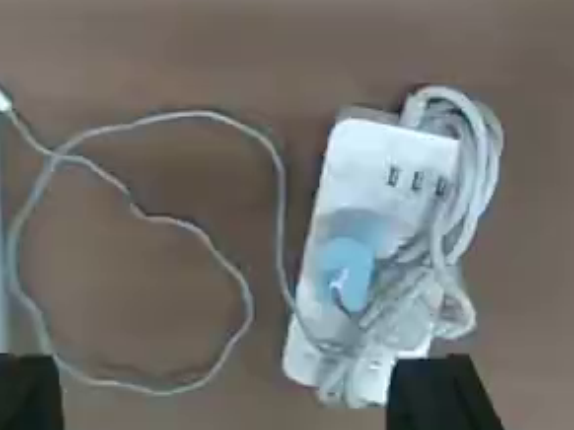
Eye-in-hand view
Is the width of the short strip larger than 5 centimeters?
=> Yes
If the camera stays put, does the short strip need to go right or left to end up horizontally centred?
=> left
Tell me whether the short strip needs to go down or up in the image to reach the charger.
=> down
